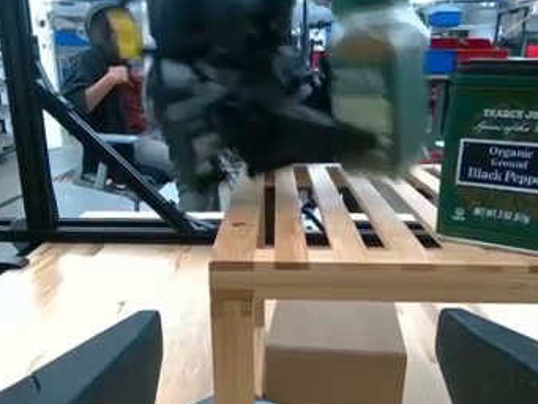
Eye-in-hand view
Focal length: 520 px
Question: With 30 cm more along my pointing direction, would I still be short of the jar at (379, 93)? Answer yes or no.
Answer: No.

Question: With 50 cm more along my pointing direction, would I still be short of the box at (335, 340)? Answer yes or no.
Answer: No.

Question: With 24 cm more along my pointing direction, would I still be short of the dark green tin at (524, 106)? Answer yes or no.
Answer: No.

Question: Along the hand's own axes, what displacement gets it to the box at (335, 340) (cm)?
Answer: Using the gripper's own axes, the move from the fingertips to the box at (335, 340) is 5.1 cm to the right, 14.1 cm down and 24.5 cm forward.

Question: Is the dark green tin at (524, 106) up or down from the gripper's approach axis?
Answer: To aim directly at the dark green tin at (524, 106), the end effector must shift, in its own frame, up.

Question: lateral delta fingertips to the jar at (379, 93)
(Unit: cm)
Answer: To line the gripper up with the jar at (379, 93), it needs to move 5.4 cm to the right.

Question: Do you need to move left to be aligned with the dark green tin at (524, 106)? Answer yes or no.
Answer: No.

